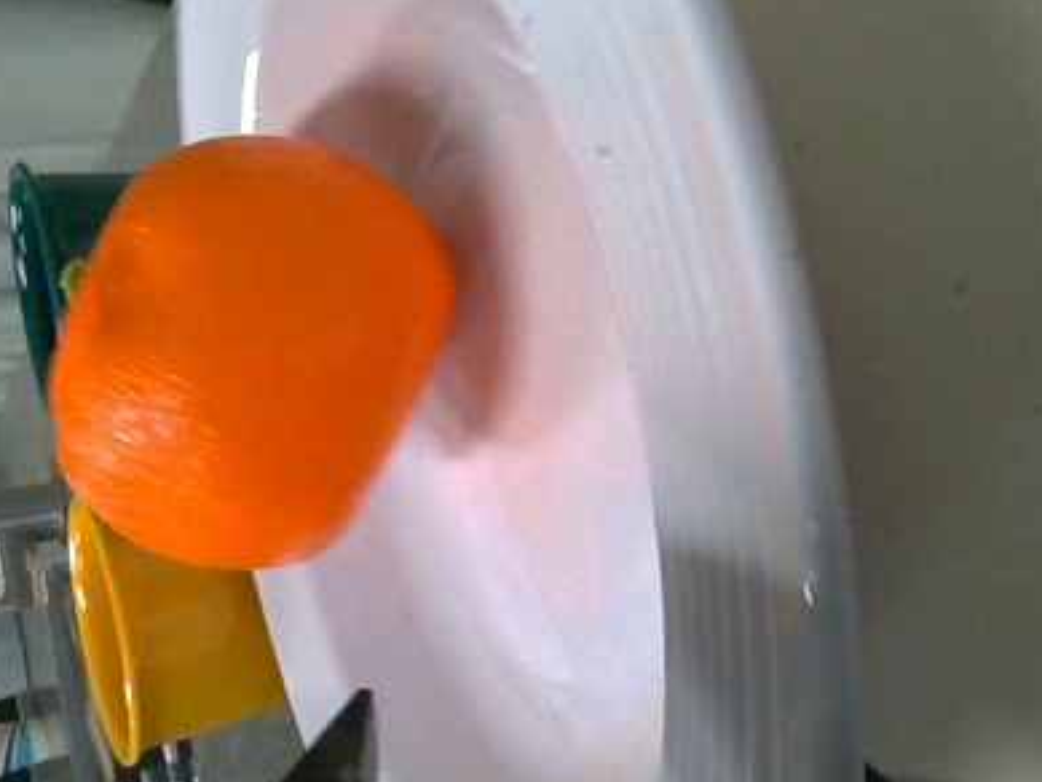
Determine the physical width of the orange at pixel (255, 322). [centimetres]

around 5.4 cm

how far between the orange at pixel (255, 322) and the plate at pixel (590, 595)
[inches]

around 2.7 in

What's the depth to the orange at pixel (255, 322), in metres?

around 0.156 m

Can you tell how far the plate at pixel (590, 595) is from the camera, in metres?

around 0.174 m

